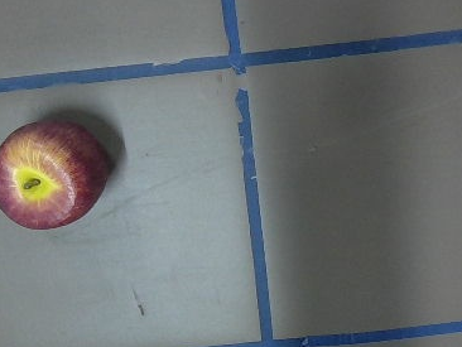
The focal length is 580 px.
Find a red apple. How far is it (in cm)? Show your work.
Location: (49, 169)
Edges: (6, 215), (89, 133)
Span in pixels = √((89 − 6)² + (215 − 133)²) = 117 px
Physical span ≈ 8.3 cm
Distance from the camera = focal length × physical span ÷ span in pixels = 580 × 8.3 ÷ 117 = 41.1 cm
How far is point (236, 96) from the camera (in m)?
0.448
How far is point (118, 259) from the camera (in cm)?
47.9
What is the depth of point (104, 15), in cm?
43.2
